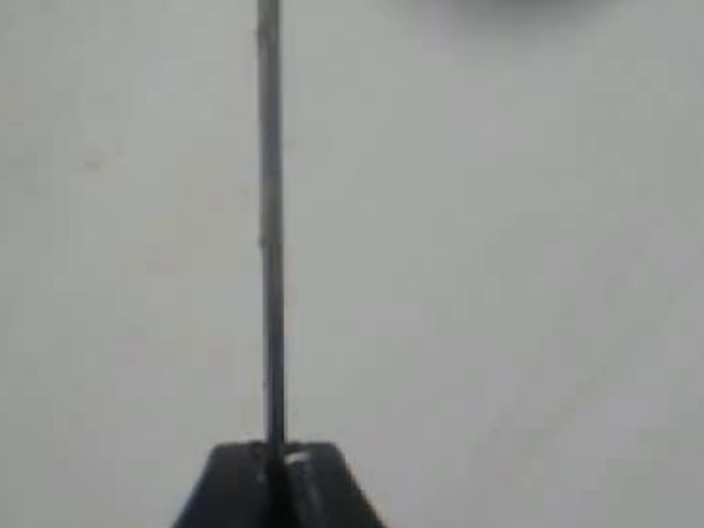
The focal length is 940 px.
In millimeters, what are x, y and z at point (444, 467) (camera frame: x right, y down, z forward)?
(19, 42, 200)

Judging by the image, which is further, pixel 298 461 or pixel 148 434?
pixel 148 434

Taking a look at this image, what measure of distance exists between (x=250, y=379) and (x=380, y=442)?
3.0 centimetres

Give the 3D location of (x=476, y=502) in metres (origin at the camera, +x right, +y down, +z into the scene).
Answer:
(0.026, 0.050, 0.201)

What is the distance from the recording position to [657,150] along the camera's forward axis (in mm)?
185

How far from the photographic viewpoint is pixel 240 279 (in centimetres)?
19.1

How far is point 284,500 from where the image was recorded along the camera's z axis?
0.100 metres

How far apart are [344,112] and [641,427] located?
0.087m

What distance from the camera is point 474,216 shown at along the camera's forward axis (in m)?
0.188

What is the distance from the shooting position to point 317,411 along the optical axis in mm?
197

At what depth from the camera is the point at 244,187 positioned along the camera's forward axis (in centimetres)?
18.7

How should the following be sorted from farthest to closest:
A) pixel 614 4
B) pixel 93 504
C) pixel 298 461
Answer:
pixel 93 504, pixel 614 4, pixel 298 461

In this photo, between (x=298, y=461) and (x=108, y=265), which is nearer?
(x=298, y=461)

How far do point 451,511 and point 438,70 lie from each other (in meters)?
0.091

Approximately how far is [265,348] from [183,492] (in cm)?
3.7

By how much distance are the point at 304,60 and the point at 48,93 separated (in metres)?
0.051

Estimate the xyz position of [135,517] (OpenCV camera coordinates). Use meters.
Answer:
(-0.047, 0.055, 0.202)

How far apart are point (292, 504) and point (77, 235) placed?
0.354 ft

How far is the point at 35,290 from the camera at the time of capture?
19.2 centimetres

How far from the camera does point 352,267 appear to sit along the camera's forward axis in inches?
7.49

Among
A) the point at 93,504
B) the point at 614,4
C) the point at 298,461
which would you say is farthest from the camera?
the point at 93,504

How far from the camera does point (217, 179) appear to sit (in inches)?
7.34
